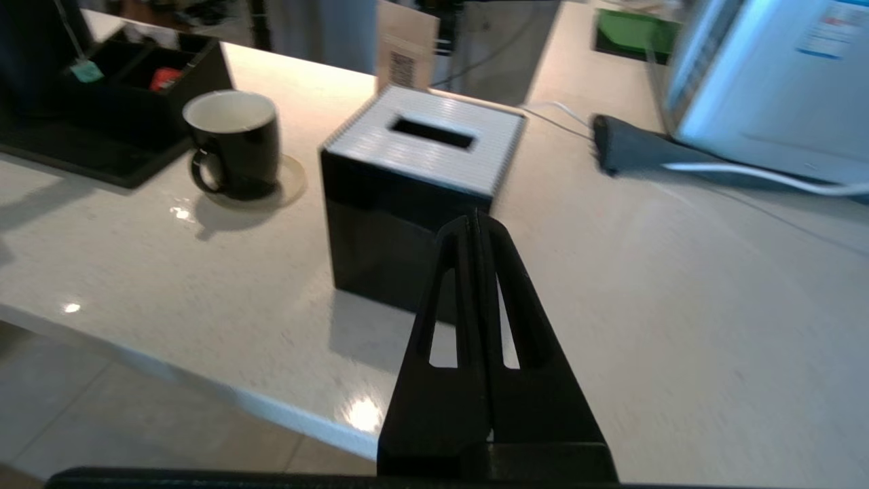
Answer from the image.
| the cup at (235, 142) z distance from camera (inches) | 17.0 |
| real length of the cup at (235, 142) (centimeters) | 11.7 |
